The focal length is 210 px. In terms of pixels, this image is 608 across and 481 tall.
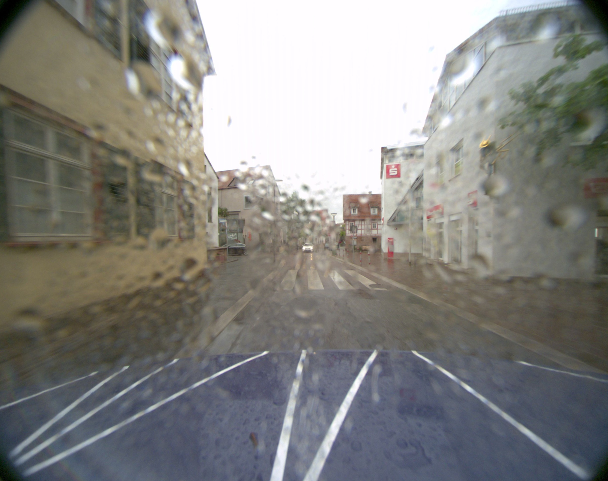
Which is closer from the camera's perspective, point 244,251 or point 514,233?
point 514,233

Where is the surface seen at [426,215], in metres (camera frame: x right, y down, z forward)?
(8.81, -1.95, 15.56)

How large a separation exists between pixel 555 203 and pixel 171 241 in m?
12.1

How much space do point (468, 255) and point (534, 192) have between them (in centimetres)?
329

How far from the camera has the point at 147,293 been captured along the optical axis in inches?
168

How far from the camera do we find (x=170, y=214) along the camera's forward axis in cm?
524

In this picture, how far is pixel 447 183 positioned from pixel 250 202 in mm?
33765

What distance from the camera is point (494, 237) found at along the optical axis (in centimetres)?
777

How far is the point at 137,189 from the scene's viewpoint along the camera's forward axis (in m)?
4.03

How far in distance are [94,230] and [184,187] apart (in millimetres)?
2681

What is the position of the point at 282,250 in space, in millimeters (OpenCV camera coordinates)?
(-3701, 1166, 34653)

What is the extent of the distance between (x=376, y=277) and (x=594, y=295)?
22.8 ft

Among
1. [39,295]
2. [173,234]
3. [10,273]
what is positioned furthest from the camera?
[173,234]

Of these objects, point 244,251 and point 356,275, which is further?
point 244,251

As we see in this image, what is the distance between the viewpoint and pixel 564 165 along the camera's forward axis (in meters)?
7.22

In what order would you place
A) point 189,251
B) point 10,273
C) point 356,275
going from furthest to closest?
point 356,275 > point 189,251 > point 10,273

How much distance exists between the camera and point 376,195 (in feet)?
135

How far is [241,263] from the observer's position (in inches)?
596

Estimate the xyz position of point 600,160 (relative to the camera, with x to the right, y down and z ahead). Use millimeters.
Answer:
(7911, -2214, 5721)

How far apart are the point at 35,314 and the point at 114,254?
1224mm

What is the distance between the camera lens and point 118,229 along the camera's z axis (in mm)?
3609

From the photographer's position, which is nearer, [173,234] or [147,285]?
[147,285]

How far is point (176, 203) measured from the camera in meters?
5.34
